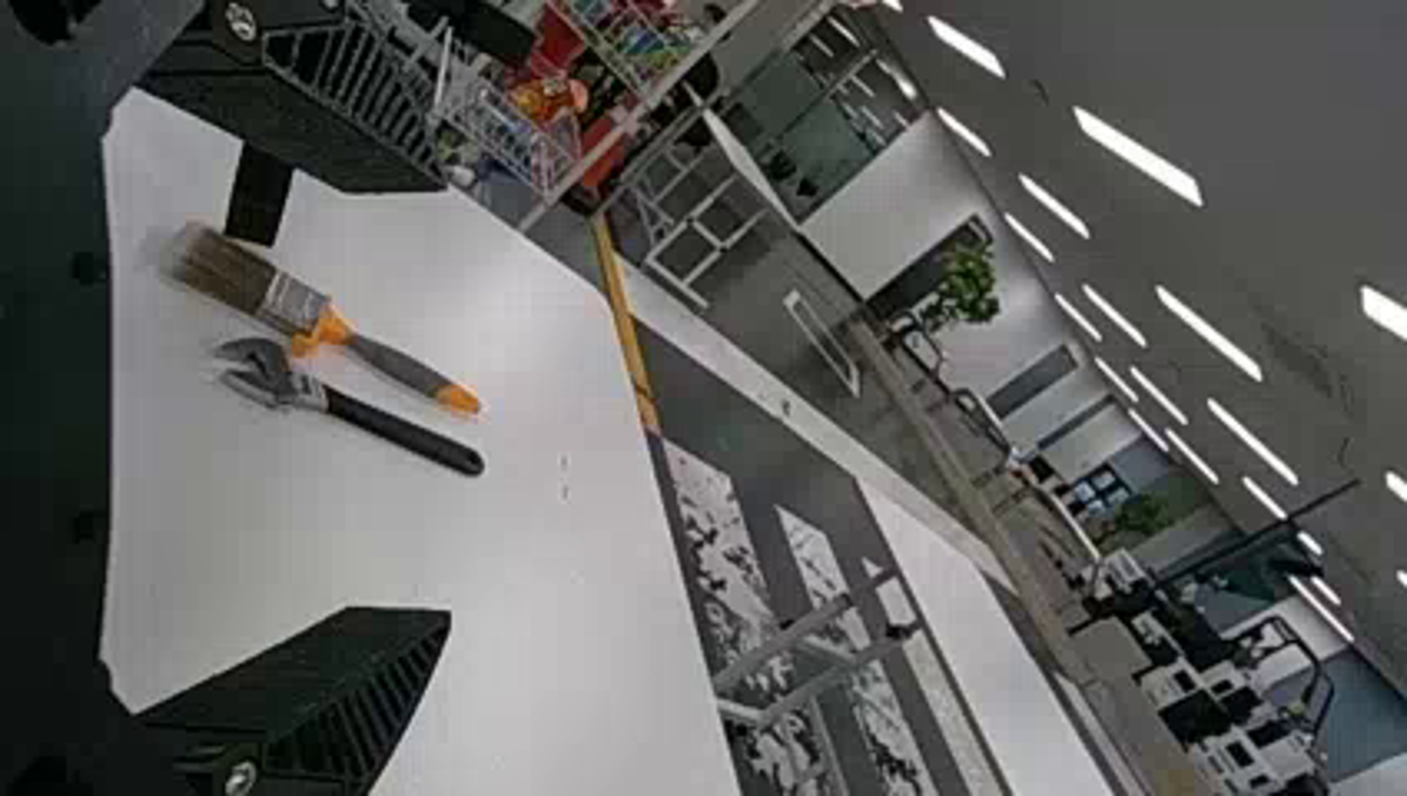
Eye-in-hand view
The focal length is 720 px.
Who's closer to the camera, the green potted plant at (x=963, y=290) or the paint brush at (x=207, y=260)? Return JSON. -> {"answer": "paint brush"}
